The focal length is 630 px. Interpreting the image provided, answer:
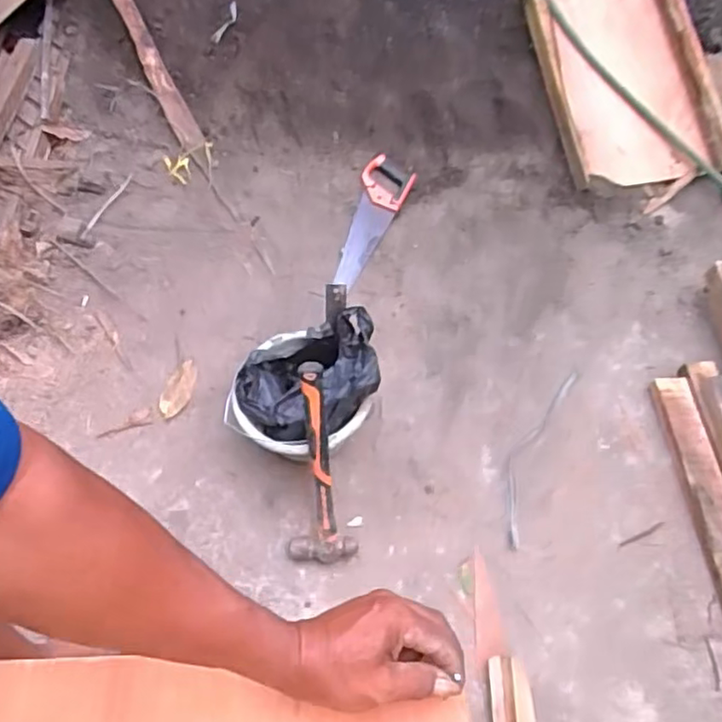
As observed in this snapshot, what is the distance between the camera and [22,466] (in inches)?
12.76

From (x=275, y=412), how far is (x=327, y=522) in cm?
21.3

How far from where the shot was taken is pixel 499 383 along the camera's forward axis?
51.40 inches

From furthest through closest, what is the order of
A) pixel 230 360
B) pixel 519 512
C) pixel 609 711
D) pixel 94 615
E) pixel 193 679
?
pixel 230 360
pixel 519 512
pixel 609 711
pixel 193 679
pixel 94 615

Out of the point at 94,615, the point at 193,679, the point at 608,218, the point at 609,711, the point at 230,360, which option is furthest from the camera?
the point at 608,218

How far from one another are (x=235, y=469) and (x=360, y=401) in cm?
30.4

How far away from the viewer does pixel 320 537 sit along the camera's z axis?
111.2 cm

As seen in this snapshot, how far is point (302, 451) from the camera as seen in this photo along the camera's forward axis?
1.059m

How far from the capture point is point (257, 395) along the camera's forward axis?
1.120 meters

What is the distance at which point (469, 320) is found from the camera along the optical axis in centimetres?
137.2

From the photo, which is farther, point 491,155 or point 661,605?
point 491,155

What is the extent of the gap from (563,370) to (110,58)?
1594 millimetres

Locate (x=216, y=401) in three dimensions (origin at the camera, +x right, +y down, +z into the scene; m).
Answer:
(-0.292, 0.081, 1.282)

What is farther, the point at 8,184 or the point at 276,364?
the point at 8,184

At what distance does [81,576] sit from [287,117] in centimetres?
155.2

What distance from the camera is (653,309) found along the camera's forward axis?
4.520 feet

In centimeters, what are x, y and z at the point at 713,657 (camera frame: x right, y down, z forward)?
(58.6, 49.2, 104.4)

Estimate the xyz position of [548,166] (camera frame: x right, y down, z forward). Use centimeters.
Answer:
(46.3, -48.0, 152.8)

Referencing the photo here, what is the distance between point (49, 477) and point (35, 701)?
0.293m

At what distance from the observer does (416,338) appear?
1.359 m

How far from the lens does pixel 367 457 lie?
1.224 meters

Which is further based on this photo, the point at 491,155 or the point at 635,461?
the point at 491,155

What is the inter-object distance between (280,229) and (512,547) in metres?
0.903
